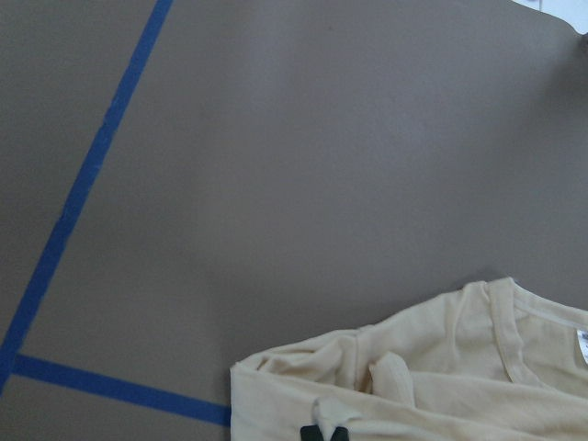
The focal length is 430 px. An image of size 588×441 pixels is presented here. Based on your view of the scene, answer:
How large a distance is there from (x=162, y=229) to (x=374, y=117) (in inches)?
7.00

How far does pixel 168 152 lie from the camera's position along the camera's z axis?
0.903 ft

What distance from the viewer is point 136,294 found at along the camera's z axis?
0.249 metres

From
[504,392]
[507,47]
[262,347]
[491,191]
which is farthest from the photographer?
[507,47]

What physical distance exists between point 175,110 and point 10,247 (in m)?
0.127

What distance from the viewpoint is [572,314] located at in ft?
1.071

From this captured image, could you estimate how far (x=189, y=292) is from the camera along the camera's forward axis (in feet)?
0.843

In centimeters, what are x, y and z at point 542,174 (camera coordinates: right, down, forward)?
(20.9, -4.1, 36.0)

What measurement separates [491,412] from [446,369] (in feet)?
0.131

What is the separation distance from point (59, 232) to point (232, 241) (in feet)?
0.327

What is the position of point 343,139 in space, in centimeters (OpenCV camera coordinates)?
(3.6, -6.2, 31.5)

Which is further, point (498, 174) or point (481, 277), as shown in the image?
point (498, 174)

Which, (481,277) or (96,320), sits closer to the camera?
(96,320)

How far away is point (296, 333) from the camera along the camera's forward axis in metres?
0.267

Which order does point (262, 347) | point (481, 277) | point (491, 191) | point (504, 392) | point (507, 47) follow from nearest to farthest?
point (262, 347) → point (504, 392) → point (481, 277) → point (491, 191) → point (507, 47)

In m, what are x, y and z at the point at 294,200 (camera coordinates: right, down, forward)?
(0.000, -0.015, 0.291)

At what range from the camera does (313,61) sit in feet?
1.064

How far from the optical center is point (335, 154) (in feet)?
1.015

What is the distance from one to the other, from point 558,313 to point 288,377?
0.718 ft

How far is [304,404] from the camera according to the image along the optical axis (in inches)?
9.34

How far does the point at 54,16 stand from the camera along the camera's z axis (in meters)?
0.277

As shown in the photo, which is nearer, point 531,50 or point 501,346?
point 501,346

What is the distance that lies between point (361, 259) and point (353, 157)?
7.6 cm
